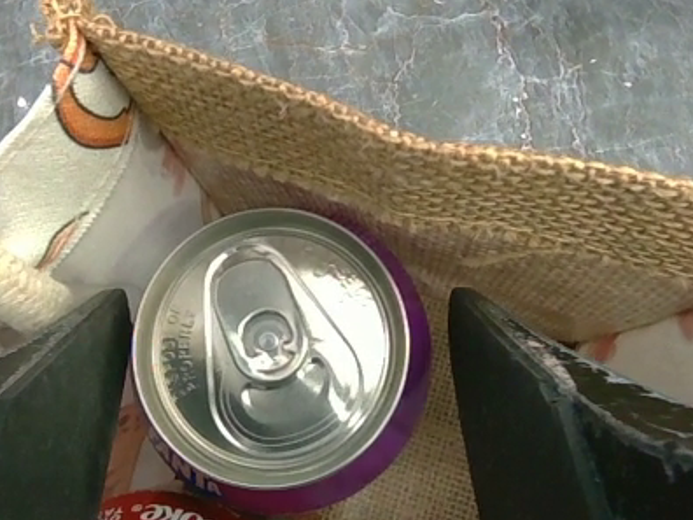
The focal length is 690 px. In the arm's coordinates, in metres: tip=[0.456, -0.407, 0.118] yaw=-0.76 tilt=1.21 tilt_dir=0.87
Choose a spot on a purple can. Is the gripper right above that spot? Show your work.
Purple can: at (280, 352)
Going straight down, the gripper lands at: (286, 303)
Offset right in the picture ≈ 0.002 m
Offset up in the picture ≈ -0.012 m
Picture right, in the arm's axes = (cos(yaw), sin(yaw)) = (cos(-0.76), sin(-0.76)) = (0.725, -0.689)
Picture up, in the arm's axes = (-sin(yaw), cos(yaw)) = (0.689, 0.725)
Move = offset right · picture right + offset up · picture up = 0.002 · (0.725, -0.689) + (-0.012) · (0.689, 0.725) = (-0.007, -0.010) m
New position = tip + move = (0.456, -0.407) + (-0.007, -0.010) = (0.449, -0.417) m
Distance to move = √((-0.007)² + (-0.010)²) = 0.012 m
Lined up (within 0.02 m)? 0.012 < 0.02, so yes
